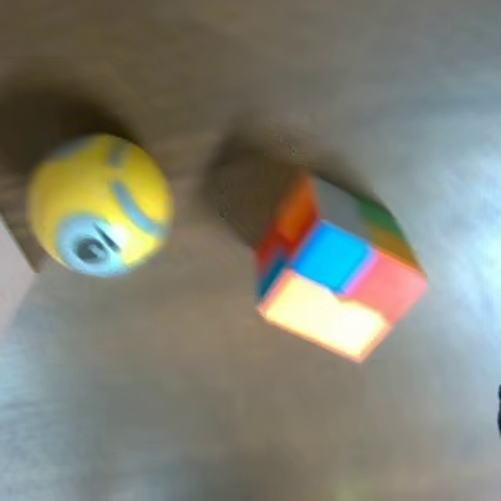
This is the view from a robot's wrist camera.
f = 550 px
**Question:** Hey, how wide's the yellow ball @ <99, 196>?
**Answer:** 6 centimetres.

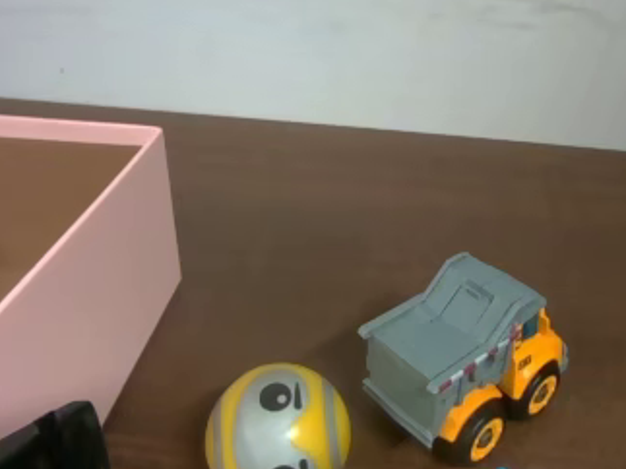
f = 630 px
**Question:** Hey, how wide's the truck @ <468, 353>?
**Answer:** 8 centimetres.

